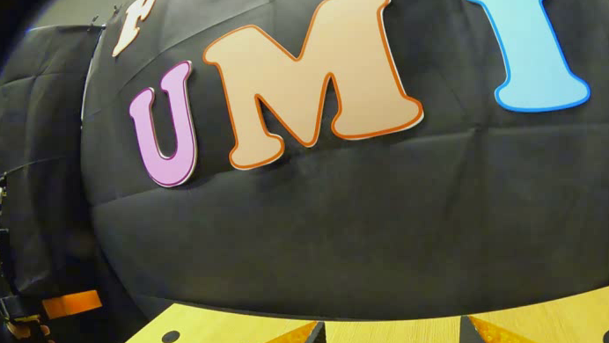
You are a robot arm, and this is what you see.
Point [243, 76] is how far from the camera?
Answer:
Roughly 53.7cm.
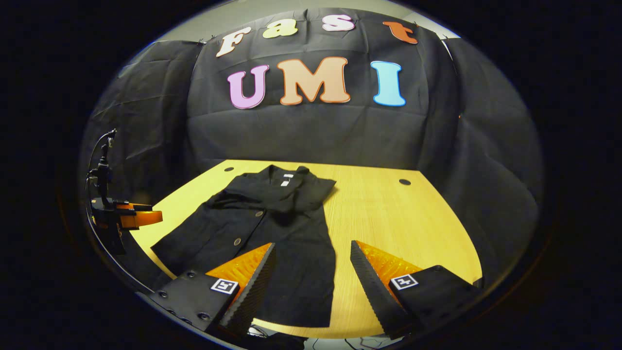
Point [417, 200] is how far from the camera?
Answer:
Roughly 49.4cm.
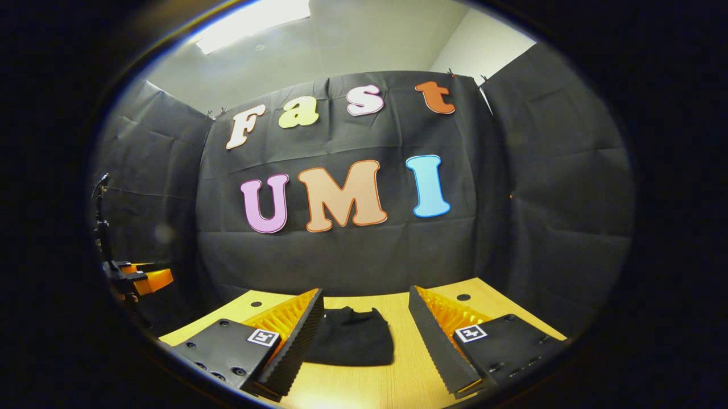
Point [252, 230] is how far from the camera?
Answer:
Roughly 80.8cm.
